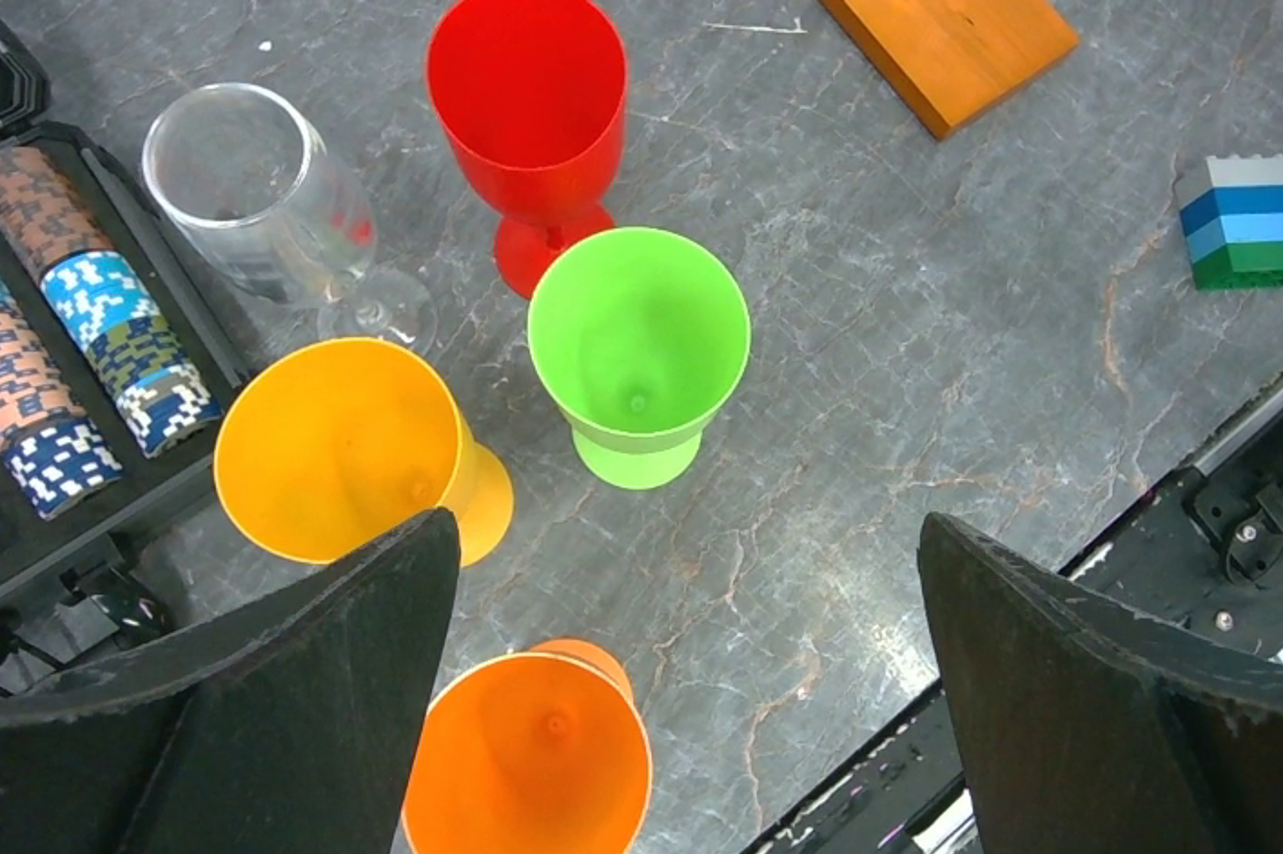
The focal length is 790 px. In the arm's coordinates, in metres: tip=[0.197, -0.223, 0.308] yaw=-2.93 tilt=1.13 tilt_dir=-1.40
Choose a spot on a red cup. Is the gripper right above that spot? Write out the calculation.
Red cup: pixel (527, 55)
Spot straight below the gripper: (654, 599)
Offset right in the picture ~ -0.061 m
Offset up in the picture ~ 0.233 m
Picture right, in the arm's axes = (cos(yaw), sin(yaw)) = (cos(-2.93), sin(-2.93)) = (-0.978, -0.210)
Picture up, in the arm's axes = (-sin(yaw), cos(yaw)) = (0.210, -0.978)
Move = offset right * picture right + offset up * picture up = -0.061 * (-0.978, -0.210) + 0.233 * (0.210, -0.978) = (0.109, -0.215) m
Target = tip + move = (0.197, -0.223) + (0.109, -0.215) = (0.306, -0.438) m
Distance to move = sqrt(0.109**2 + (-0.215)**2) = 0.241 m
Lined up (within 0.02 m)? 0.241 >= 0.02, so no
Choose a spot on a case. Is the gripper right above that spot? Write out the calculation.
Case: pixel (40, 561)
Spot straight below the gripper: (654, 599)
Offset right in the picture ~ -0.286 m
Offset up in the picture ~ 0.015 m
Picture right, in the arm's axes = (cos(yaw), sin(yaw)) = (cos(-2.93), sin(-2.93)) = (-0.978, -0.210)
Picture up, in the arm's axes = (-sin(yaw), cos(yaw)) = (0.210, -0.978)
Move = offset right * picture right + offset up * picture up = -0.286 * (-0.978, -0.210) + 0.015 * (0.210, -0.978) = (0.283, 0.045) m
Target = tip + move = (0.197, -0.223) + (0.283, 0.045) = (0.480, -0.178) m
Distance to move = sqrt(0.283**2 + 0.045**2) = 0.287 m
Lined up (within 0.02 m)? 0.287 >= 0.02, so no
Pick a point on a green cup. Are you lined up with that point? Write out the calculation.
Green cup: pixel (639, 309)
Spot straight below the gripper: (654, 599)
Offset right in the picture ~ -0.010 m
Offset up in the picture ~ 0.126 m
Picture right, in the arm's axes = (cos(yaw), sin(yaw)) = (cos(-2.93), sin(-2.93)) = (-0.978, -0.210)
Picture up, in the arm's axes = (-sin(yaw), cos(yaw)) = (0.210, -0.978)
Move = offset right * picture right + offset up * picture up = -0.010 * (-0.978, -0.210) + 0.126 * (0.210, -0.978) = (0.036, -0.121) m
Target = tip + move = (0.197, -0.223) + (0.036, -0.121) = (0.233, -0.344) m
Distance to move = sqrt(0.036**2 + (-0.121)**2) = 0.126 m
Lined up (within 0.02 m)? 0.126 >= 0.02, so no
